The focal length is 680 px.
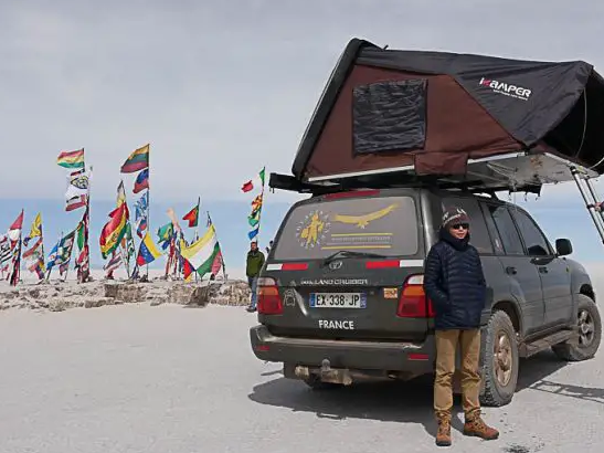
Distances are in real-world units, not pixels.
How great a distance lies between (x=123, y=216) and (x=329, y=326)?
26.0 meters

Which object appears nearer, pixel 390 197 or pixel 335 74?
pixel 390 197

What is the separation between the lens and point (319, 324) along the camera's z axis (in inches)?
240

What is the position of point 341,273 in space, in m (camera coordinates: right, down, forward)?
(0.35, 0.40, 5.97)

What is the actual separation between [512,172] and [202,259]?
19.4 metres

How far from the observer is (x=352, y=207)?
6259 mm

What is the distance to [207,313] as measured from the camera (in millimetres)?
17256

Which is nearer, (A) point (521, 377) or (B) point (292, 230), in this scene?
(B) point (292, 230)

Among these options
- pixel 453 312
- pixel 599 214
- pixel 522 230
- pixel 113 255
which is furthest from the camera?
pixel 113 255

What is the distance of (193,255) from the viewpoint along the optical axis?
83.9ft

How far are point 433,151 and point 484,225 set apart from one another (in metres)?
0.92

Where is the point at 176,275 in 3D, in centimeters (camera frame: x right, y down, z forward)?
(-624, 240, 3438)

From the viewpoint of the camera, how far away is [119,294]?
72.3 ft

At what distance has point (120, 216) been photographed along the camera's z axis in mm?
30597

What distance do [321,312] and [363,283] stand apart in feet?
1.70

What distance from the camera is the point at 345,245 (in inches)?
243

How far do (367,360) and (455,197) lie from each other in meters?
1.83

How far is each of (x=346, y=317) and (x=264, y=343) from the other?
2.97 feet

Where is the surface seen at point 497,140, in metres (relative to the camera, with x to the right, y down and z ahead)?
(1.79, -0.78, 6.14)

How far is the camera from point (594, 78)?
6.68 meters

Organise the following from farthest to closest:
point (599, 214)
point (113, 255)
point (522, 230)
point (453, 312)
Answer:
1. point (113, 255)
2. point (522, 230)
3. point (599, 214)
4. point (453, 312)

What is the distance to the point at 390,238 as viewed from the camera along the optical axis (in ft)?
19.4
